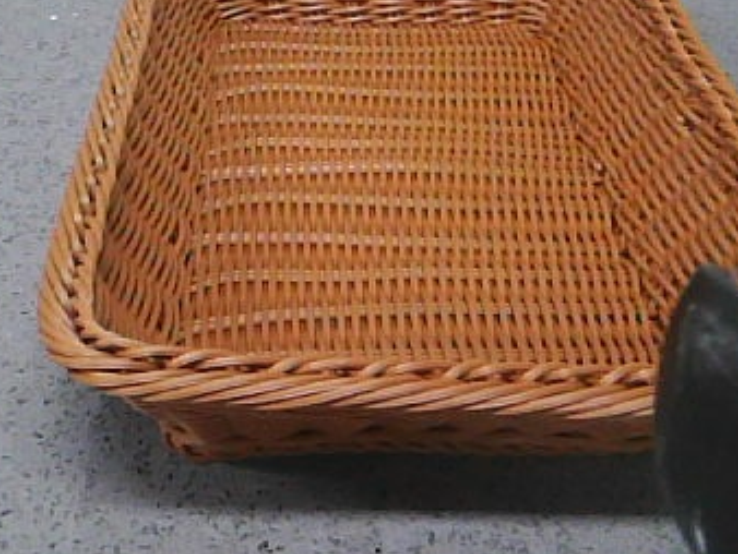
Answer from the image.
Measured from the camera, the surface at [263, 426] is 32 centimeters away.
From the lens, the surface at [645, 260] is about 42 centimeters away.
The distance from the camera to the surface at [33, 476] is 33 centimeters.
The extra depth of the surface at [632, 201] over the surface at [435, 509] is 10 centimeters.
